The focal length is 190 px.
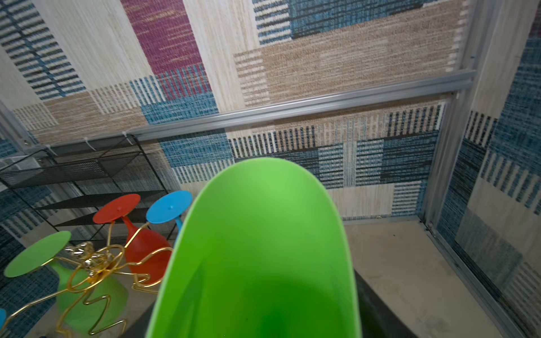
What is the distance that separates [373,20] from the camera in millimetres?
388

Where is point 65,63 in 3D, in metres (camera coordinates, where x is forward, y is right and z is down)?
(0.477, -0.508, -0.243)

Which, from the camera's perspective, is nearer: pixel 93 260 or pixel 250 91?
pixel 93 260

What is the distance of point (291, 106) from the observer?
17.08 inches

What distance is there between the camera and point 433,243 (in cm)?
50.4

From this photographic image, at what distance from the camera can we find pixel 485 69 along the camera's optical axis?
378mm

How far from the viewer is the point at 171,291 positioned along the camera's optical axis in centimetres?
6.3

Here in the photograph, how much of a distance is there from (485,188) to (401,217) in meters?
0.229

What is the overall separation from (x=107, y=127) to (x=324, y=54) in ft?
2.057

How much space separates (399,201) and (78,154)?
0.987 meters

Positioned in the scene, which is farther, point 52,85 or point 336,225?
point 52,85

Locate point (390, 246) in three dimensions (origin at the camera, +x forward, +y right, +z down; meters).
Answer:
(0.519, 0.336, 0.203)

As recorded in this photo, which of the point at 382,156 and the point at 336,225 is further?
the point at 382,156

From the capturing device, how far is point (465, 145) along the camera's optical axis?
0.446m

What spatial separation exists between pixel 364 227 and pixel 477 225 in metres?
0.243

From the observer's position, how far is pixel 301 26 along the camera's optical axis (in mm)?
401

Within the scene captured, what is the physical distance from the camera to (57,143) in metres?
0.574
